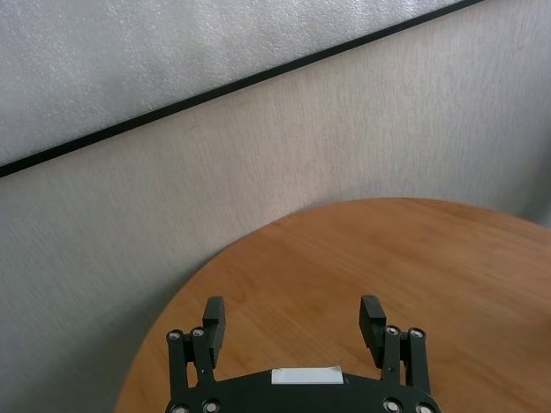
**Please tell me the depth of the spot at pixel 339,88 as seen from the camera. I need it in cm. Leave out the unit.**
54.1

**Point to the table. Answer N/A if you can't see it.**
451,258

